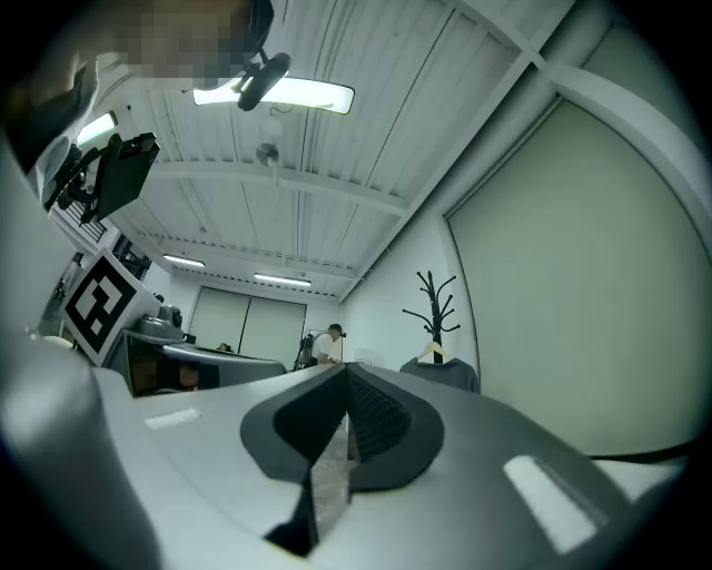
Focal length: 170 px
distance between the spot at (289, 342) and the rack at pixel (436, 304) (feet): 14.7
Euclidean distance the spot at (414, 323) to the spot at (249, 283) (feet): 16.0
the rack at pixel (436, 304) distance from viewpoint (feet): 3.4
